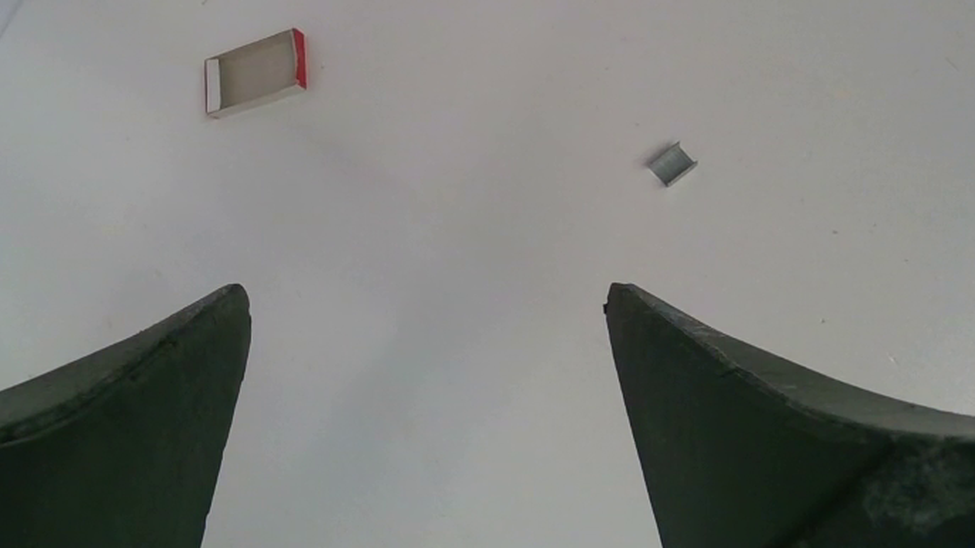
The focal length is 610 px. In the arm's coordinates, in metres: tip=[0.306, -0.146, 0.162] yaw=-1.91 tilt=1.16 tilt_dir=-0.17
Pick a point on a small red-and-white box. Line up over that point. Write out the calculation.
Small red-and-white box: at (253, 71)
Spot straight below the gripper: (549, 338)
Error right in the image ≈ -0.173 m
Error up in the image ≈ 0.166 m
Image right, in the arm's axes = (cos(yaw), sin(yaw)) = (cos(-1.91), sin(-1.91)) = (-0.333, -0.943)
Image up, in the arm's axes = (-sin(yaw), cos(yaw)) = (0.943, -0.333)
Move = error right * image right + error up * image up = -0.173 * (-0.333, -0.943) + 0.166 * (0.943, -0.333) = (0.214, 0.108) m
New position = tip + move = (0.306, -0.146) + (0.214, 0.108) = (0.520, -0.038) m
Distance to move = sqrt(0.214^2 + 0.108^2) = 0.240 m
Lined up to begin with (within 0.02 m)? 0.240 >= 0.02, so no
